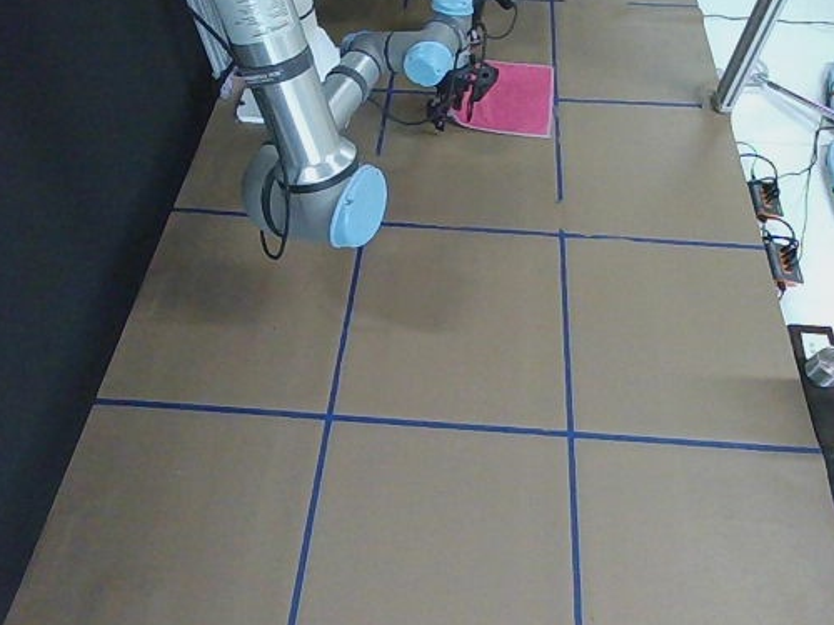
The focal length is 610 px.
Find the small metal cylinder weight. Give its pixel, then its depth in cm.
(831, 365), 108.7 cm
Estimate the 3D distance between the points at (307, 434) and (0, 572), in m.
0.536
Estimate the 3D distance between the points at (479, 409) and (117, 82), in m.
0.913
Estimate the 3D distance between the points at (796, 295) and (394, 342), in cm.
84.0
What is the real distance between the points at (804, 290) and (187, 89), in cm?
149.2
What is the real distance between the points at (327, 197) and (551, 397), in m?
0.517
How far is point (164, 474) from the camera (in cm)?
96.7
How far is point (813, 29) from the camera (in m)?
1.786
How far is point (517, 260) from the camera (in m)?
1.196
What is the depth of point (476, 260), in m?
1.199
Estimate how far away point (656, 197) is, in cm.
129.2
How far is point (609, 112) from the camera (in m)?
1.442
